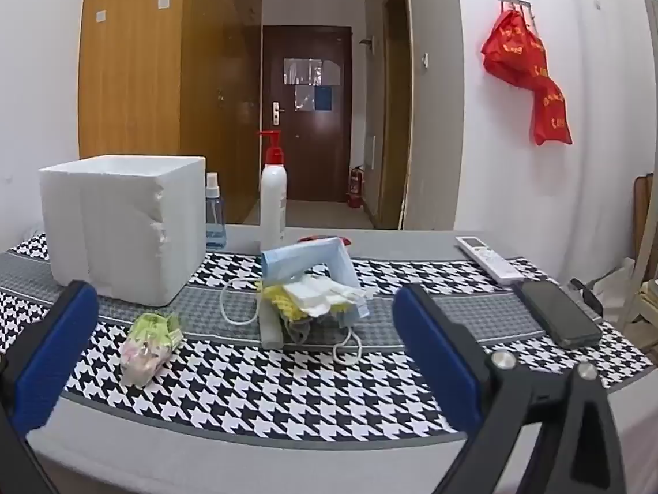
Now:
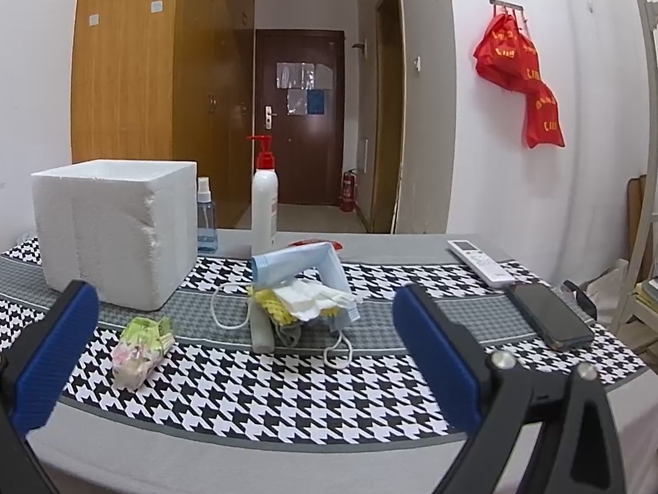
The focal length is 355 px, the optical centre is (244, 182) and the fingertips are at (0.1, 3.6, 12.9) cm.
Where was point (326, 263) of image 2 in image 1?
[336, 259]
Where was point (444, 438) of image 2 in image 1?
[454, 436]
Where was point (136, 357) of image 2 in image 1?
[145, 353]
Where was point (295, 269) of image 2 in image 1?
[304, 264]
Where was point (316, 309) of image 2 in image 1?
[326, 305]
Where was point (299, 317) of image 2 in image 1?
[308, 312]
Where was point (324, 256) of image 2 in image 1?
[333, 252]
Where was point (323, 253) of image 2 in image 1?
[333, 248]
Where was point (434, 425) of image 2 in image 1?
[443, 423]
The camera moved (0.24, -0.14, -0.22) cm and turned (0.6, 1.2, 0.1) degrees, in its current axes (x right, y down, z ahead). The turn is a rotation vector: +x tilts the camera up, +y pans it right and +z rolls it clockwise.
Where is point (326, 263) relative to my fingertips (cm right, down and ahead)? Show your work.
Match in image 1: (336, 259)
Lens distortion: small
Corrected for the turn = (336, 259) rotated by (-0.6, -1.2, -0.1) degrees = (328, 262)
Disparity in x = 328 - 326 = 2 px, too small to triangulate
Estimated depth ≈ 37.1 cm
Right of the camera ≈ 8.9 cm
Down from the camera ≈ 8.8 cm
Offset = (right, down, depth) - fingertips = (8.9, 8.8, 37.1) - (0.1, 3.6, 12.9) = (8.8, 5.2, 24.2) cm
If I closed now, would that point be between the fingertips? no
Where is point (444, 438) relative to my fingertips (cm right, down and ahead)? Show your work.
Match in image 1: (454, 436)
Lens distortion: too large to triangulate
Estimated depth ≈ 18.4 cm
Right of the camera ≈ 15.3 cm
Down from the camera ≈ 19.6 cm
Offset = (right, down, depth) - fingertips = (15.3, 19.6, 18.4) - (0.1, 3.6, 12.9) = (15.2, 16.0, 5.5) cm
If I closed now, would that point be between the fingertips? no
